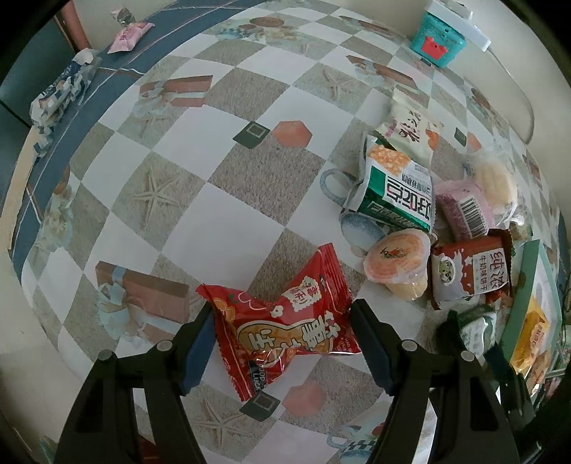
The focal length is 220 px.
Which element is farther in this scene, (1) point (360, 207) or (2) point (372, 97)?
(2) point (372, 97)

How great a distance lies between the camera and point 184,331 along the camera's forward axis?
79 millimetres

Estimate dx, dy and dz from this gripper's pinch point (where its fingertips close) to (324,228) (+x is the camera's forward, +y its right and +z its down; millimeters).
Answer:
(17, 27, -46)

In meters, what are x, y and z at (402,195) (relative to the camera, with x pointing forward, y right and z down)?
(0.127, 0.077, -0.033)

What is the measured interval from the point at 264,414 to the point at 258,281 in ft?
0.325

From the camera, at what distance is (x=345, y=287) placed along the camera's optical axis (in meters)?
0.113

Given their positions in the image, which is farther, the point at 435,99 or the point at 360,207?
the point at 435,99

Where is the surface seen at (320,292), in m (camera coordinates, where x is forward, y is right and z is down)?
(0.107, 0.018, 0.023)

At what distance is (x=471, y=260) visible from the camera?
112 millimetres

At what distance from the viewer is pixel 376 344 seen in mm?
75

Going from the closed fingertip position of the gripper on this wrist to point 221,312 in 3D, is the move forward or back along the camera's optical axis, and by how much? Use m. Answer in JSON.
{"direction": "back", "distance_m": 0.033}

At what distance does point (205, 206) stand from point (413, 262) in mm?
138

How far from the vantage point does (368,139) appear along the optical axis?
0.137 m

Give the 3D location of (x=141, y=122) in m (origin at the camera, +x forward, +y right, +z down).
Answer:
(0.151, -0.136, -0.117)

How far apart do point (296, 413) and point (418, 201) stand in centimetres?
17.2

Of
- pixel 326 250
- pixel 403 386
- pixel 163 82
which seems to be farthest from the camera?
pixel 163 82

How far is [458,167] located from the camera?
0.168 m

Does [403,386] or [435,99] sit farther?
[435,99]

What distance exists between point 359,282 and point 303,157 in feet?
0.326

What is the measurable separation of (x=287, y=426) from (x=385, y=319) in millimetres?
110

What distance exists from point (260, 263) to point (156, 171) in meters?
0.111

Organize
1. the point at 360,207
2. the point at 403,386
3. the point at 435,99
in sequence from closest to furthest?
the point at 403,386
the point at 360,207
the point at 435,99

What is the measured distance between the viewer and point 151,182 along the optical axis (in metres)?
0.144

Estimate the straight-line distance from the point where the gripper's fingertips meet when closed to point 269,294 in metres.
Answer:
0.013

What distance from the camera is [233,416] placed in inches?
4.74

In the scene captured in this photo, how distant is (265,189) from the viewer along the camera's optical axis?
149 millimetres

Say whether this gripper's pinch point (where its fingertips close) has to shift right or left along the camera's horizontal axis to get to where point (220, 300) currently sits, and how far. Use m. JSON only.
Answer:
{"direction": "left", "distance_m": 0.030}
